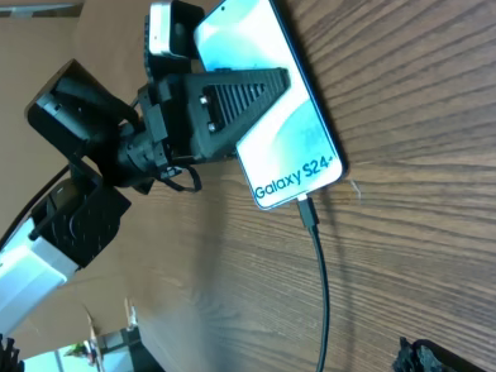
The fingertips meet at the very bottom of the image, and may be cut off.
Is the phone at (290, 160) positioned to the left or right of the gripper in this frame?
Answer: right
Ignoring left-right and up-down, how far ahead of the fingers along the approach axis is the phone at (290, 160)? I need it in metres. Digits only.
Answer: 0.204
